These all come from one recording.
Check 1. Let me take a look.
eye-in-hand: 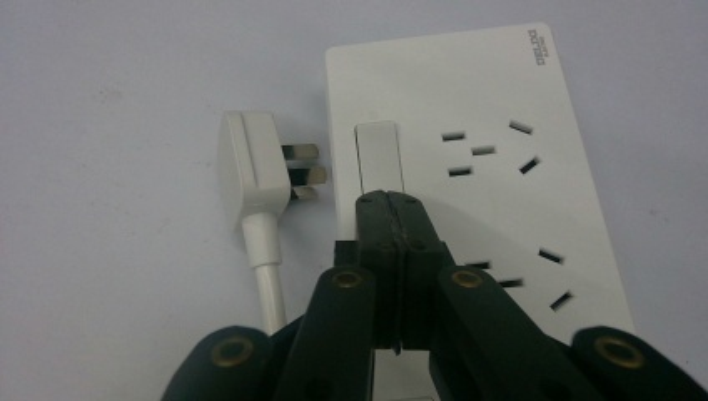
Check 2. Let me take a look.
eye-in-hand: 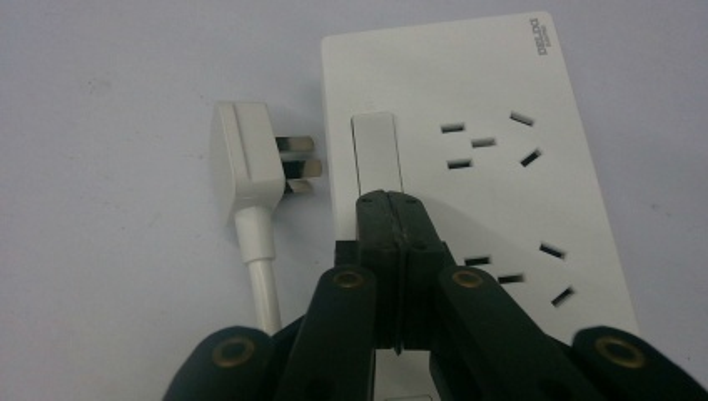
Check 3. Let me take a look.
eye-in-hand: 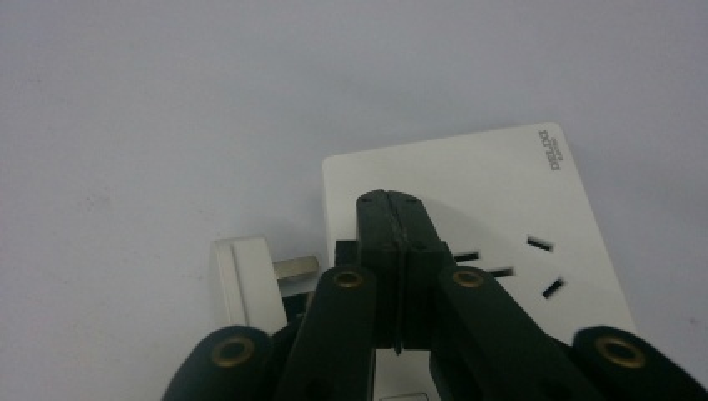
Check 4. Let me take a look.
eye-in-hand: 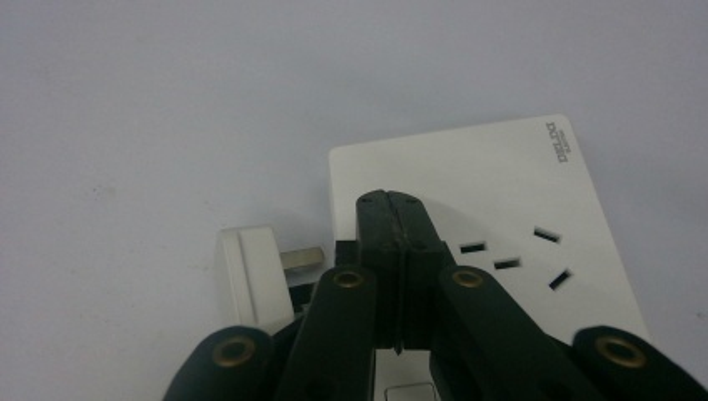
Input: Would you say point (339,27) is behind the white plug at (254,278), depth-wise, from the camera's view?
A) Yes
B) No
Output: A
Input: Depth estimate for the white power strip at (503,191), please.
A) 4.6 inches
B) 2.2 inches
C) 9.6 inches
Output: A
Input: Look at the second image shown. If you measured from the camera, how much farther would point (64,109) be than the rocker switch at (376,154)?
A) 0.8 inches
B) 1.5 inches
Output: B
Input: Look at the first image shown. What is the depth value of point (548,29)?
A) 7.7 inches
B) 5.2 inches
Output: B
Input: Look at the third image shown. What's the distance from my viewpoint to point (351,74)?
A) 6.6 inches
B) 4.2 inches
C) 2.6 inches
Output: A
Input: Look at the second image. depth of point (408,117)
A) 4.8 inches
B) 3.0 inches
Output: A
